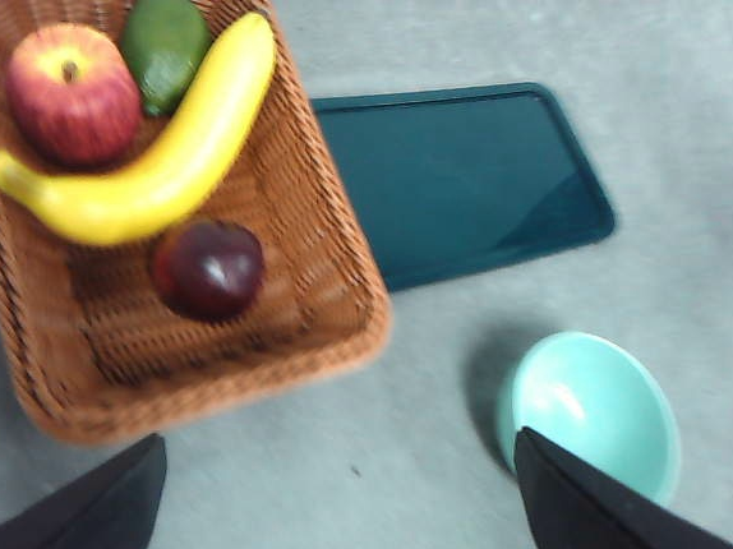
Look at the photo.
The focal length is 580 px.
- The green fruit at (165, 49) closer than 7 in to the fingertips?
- no
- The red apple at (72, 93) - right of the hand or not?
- no
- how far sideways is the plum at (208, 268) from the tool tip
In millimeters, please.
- left by 71 mm
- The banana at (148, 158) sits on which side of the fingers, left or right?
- left
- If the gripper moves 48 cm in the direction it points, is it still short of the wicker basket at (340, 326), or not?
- no
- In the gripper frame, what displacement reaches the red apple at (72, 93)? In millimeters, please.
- left by 145 mm; up by 69 mm; forward by 225 mm
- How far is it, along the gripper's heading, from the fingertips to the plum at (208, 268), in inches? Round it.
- about 7 in
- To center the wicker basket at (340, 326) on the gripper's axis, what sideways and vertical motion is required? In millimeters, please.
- left by 3 mm; down by 62 mm
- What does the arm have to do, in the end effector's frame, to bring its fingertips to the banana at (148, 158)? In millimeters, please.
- left by 115 mm; up by 33 mm; forward by 244 mm
